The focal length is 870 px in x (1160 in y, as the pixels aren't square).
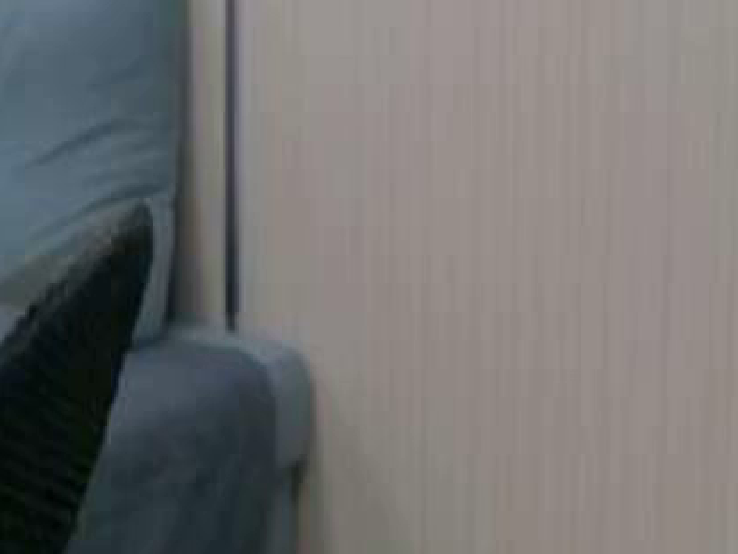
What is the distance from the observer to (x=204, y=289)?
1180 mm

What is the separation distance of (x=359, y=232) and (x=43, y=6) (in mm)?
452

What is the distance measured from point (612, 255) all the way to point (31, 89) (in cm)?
70.7

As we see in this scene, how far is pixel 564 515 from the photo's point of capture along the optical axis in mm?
957

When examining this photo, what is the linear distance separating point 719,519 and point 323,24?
0.610 metres

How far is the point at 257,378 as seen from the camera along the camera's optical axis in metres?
1.009

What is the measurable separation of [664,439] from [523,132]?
28.4cm

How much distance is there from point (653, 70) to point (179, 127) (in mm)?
616

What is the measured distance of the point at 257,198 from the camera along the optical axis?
3.687ft

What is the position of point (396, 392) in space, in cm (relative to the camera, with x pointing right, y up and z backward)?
(3.7, -10.3, -104.8)

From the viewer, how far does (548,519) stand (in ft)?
3.173

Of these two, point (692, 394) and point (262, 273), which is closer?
point (692, 394)

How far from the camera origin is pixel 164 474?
2.828 feet

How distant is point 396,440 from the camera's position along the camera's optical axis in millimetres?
1055

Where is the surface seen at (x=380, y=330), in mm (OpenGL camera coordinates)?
(18, -47, -1050)

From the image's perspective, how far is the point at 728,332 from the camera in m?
0.843

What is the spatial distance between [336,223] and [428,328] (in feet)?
0.500

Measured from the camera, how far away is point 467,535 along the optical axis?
1019 mm

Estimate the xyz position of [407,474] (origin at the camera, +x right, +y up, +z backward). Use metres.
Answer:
(0.050, -0.176, -1.053)
